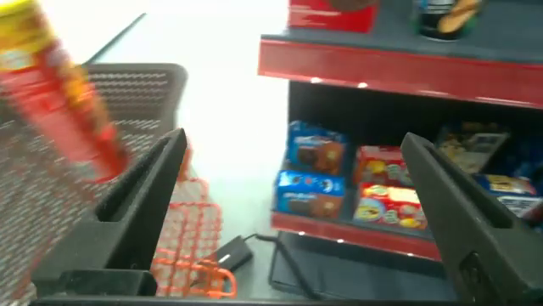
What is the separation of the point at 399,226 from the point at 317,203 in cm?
18.5

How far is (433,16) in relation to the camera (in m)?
0.282

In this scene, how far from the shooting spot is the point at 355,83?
0.309 m

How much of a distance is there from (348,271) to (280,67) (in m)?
0.794

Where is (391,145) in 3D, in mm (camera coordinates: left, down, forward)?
(-273, -24, 629)

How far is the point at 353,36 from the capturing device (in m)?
0.305

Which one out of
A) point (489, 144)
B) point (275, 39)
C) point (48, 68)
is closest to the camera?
point (48, 68)

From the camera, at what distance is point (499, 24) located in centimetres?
32.0

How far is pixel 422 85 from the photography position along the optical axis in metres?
0.299

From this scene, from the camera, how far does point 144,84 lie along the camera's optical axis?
0.382 meters

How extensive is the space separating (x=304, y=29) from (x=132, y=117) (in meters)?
0.274

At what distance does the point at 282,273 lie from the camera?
0.918m

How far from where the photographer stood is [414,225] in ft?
1.908

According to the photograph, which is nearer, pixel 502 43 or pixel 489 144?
pixel 502 43

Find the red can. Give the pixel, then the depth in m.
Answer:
(63,93), 0.241 m

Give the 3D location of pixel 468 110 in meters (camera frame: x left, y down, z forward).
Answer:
(-0.427, -0.098, 0.596)

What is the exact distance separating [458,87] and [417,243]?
1.309 feet
